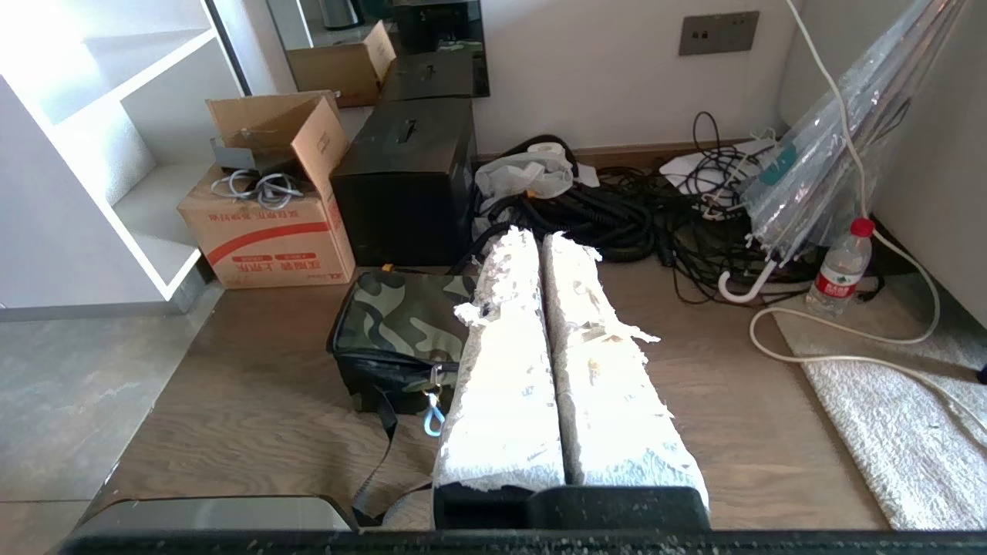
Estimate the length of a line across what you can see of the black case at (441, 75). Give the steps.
True size ≈ 23.9 cm
Endpoints: (388, 77), (472, 74)
Size in the image = sqrt((472 - 388)^2 + (77 - 74)^2) = 84 px
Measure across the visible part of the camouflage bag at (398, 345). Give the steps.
True size ≈ 23.5 cm
Endpoints: (393, 408), (404, 273)
Size in the image = sqrt((404 - 393)^2 + (408 - 273)^2) = 135 px
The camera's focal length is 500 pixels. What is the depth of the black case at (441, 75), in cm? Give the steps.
Depth = focal length * true size / size in the image = 500 * 23.9 / 84 = 142.3 cm
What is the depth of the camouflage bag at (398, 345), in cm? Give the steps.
Depth = focal length * true size / size in the image = 500 * 23.5 / 135 = 87.0 cm
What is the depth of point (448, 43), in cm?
127.3
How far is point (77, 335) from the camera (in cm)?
112.7
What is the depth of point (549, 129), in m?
1.397
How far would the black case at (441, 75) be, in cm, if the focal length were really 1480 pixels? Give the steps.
Depth = focal length * true size / size in the image = 1480 * 23.9 / 84 = 421.1 cm
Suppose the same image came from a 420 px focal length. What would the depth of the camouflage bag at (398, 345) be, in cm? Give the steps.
Depth = focal length * true size / size in the image = 420 * 23.5 / 135 = 73.1 cm
